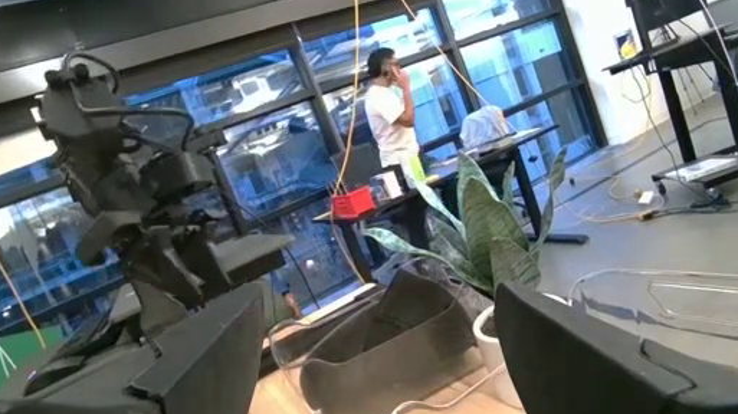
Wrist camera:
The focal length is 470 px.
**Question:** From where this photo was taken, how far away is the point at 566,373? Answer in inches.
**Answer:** The depth is 3.1 inches.

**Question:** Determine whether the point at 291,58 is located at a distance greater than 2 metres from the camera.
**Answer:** Yes.

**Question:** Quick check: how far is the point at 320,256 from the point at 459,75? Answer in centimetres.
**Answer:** That's roughly 214.3 centimetres.

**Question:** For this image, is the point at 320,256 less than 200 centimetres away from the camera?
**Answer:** No.

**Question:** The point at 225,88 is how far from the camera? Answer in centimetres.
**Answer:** Roughly 355.9 centimetres from the viewpoint.

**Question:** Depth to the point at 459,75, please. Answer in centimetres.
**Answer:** Estimated at 442.2 centimetres.

